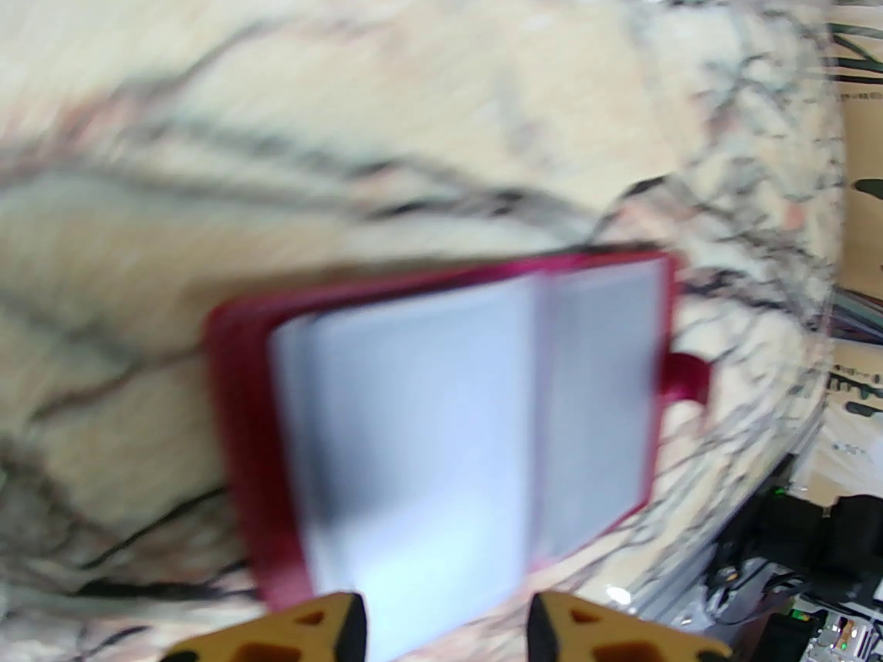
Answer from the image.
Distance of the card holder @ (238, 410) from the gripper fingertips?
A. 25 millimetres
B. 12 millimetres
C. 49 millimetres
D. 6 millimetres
C
